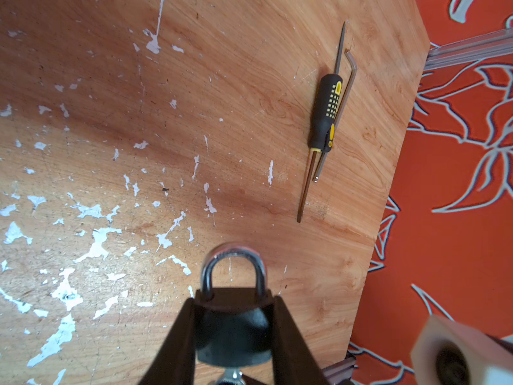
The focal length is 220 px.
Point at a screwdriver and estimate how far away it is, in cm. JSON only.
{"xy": [330, 87], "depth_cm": 28.0}
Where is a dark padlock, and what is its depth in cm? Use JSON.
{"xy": [233, 317], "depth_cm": 8.0}
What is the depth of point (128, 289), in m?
0.194
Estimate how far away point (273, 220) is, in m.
0.289
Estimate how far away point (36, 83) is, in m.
0.141
